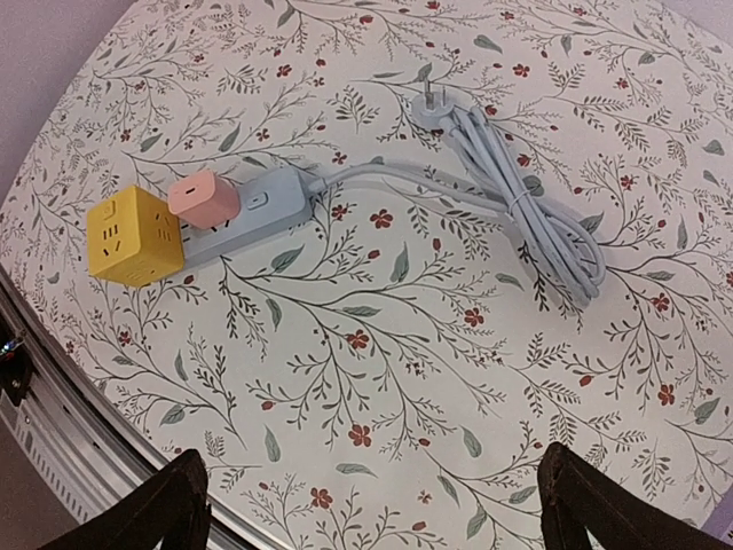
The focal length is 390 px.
Operator: Where in the image can you see the floral cloth?
Robot: (x=343, y=378)
Operator: Which has the lower depth value, point (x=207, y=107) or point (x=197, y=233)?
Robot: Point (x=197, y=233)
Operator: Say the depth of point (x=359, y=210). Report lengths in mm.
Robot: 314 millimetres
